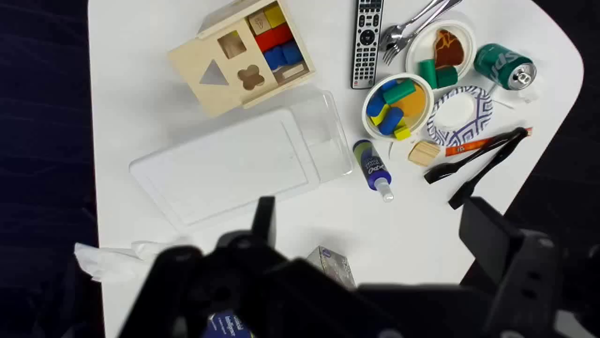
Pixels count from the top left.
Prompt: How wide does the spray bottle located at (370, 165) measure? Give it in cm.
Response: 4.9 cm

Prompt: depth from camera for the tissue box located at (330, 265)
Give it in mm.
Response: 959 mm

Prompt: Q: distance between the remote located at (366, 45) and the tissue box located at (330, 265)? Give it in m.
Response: 0.586 m

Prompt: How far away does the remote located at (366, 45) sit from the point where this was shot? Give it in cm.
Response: 67.6 cm

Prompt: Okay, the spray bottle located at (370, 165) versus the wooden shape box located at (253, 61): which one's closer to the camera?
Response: The wooden shape box

